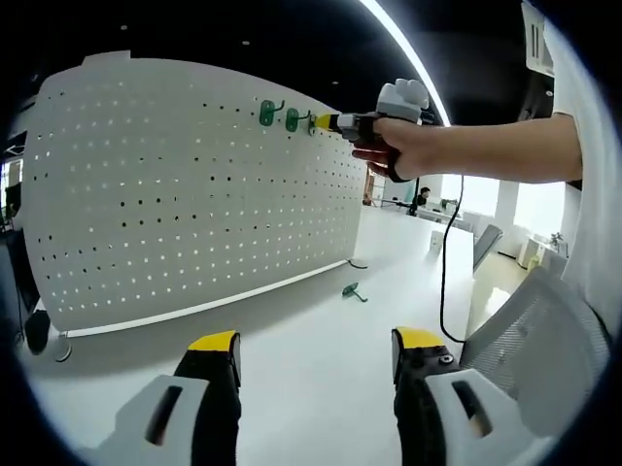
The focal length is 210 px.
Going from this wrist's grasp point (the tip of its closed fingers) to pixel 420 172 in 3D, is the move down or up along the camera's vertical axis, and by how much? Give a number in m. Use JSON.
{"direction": "up", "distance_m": 0.134}

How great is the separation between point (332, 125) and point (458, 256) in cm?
77.8

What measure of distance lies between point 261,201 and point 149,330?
0.276 m

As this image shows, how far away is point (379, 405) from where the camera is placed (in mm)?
163

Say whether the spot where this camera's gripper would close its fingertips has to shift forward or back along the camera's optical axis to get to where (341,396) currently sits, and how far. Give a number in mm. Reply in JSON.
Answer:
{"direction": "forward", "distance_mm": 53}

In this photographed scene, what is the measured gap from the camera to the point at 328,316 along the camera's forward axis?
1.068 feet

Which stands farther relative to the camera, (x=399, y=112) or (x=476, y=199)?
(x=476, y=199)

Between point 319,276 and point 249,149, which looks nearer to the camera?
point 249,149

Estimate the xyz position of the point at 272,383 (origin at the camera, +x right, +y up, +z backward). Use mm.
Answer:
(-47, -166, -187)

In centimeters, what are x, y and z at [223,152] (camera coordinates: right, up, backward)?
(-12.7, 11.8, -25.0)

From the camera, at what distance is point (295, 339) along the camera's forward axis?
267 millimetres

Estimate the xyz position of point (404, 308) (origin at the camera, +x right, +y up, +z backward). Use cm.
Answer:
(18.0, -14.1, -36.3)

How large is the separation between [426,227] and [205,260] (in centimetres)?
144.5

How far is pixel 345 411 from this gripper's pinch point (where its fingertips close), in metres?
0.143

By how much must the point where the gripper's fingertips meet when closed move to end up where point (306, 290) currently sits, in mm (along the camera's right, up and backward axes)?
(-12, -57, -278)

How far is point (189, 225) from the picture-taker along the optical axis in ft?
0.801

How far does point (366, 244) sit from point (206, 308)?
1.993 feet

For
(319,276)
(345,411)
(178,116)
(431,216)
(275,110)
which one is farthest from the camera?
(431,216)

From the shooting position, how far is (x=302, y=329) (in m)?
0.289

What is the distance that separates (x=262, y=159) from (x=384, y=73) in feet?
10.964

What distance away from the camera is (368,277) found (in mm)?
490

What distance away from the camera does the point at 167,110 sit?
171mm

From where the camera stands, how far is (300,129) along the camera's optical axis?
0.332 meters

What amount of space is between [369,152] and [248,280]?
11.95 inches

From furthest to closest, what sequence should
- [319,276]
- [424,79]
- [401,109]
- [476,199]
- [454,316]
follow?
[476,199]
[424,79]
[319,276]
[454,316]
[401,109]

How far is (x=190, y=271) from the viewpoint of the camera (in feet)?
0.858
